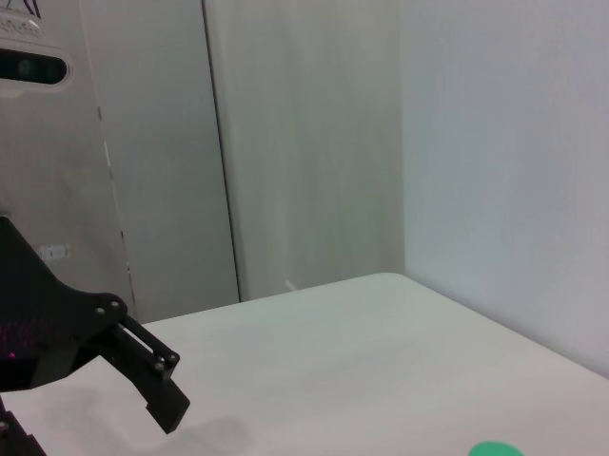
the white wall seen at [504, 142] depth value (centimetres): 59
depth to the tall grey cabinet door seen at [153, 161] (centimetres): 213
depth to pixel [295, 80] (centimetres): 145
